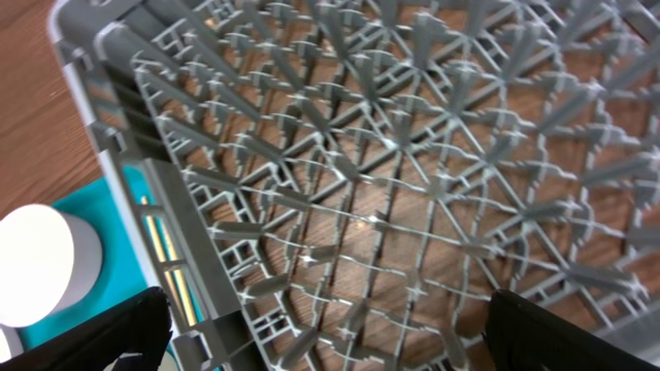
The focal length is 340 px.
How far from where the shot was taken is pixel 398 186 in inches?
11.74

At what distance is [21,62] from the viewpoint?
1.490 ft

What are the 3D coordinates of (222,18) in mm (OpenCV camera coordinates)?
(-115, -183, 366)

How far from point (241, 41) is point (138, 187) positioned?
0.20 metres

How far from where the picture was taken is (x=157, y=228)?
1.177 feet

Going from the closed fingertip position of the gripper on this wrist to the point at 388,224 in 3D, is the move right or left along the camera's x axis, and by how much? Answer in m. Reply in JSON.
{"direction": "right", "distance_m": 0.054}

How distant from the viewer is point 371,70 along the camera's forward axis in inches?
10.12

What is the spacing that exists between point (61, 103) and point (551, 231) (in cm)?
56.5

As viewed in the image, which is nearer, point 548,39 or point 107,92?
point 548,39

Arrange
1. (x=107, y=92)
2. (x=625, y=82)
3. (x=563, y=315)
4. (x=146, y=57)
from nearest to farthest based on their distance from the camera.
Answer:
(x=625, y=82), (x=563, y=315), (x=107, y=92), (x=146, y=57)

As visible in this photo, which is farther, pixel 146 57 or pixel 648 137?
pixel 146 57

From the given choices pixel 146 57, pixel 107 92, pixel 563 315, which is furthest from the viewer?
pixel 146 57

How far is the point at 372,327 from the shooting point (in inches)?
11.54

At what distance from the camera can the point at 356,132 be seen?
0.990 feet

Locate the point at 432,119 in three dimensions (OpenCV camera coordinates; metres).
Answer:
(0.095, -0.059, 0.302)

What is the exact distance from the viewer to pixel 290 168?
0.33 m

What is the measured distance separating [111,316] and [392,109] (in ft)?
0.93

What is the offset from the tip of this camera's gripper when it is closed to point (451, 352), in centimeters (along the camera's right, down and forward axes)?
(8.5, 8.1, 13.2)

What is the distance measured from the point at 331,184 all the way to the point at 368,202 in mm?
38

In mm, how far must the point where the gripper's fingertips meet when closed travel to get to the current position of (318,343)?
236

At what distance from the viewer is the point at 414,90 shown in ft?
0.99

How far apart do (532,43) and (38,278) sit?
478 mm

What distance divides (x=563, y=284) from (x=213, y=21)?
41.9cm

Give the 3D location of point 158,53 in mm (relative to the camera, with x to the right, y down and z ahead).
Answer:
(-170, -132, 335)

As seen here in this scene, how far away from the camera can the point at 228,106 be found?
0.33m

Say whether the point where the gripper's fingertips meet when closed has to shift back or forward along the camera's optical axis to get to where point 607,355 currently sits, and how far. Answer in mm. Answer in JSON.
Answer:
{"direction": "back", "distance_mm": 36}

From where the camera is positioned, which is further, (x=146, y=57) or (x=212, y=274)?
(x=146, y=57)
